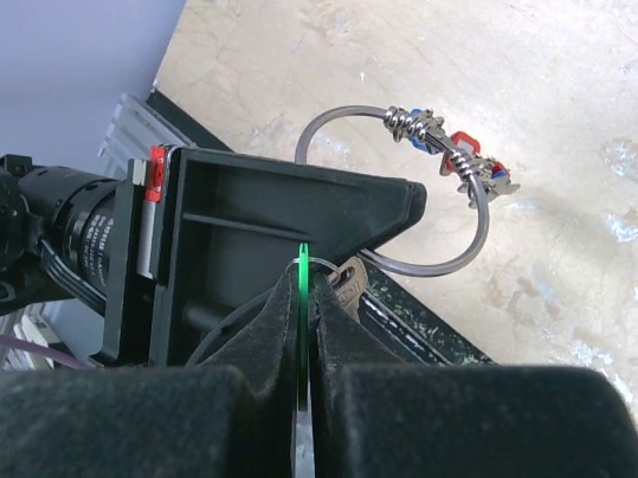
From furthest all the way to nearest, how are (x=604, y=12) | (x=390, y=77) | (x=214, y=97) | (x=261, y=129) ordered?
1. (x=214, y=97)
2. (x=261, y=129)
3. (x=390, y=77)
4. (x=604, y=12)

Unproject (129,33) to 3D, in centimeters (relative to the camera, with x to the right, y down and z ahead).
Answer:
(-24.4, -26.5, 58.8)

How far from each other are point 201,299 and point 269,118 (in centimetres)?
37.2

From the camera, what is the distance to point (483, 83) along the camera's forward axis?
39.1cm

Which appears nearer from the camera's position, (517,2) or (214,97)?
(517,2)

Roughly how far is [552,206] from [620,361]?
12.4 centimetres

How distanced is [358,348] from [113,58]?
631mm

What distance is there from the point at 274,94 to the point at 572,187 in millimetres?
312

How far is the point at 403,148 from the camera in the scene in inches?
16.93

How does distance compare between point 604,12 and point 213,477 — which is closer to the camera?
point 213,477

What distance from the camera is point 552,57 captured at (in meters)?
0.363

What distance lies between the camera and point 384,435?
0.103ft

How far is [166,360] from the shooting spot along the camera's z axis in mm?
173

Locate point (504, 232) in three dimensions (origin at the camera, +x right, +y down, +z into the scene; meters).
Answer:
(0.153, -0.005, 0.383)

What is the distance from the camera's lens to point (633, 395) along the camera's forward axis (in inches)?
13.27

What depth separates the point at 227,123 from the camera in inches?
21.55

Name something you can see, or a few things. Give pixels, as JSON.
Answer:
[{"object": "ring", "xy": [432, 273]}]

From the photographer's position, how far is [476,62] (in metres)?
0.394
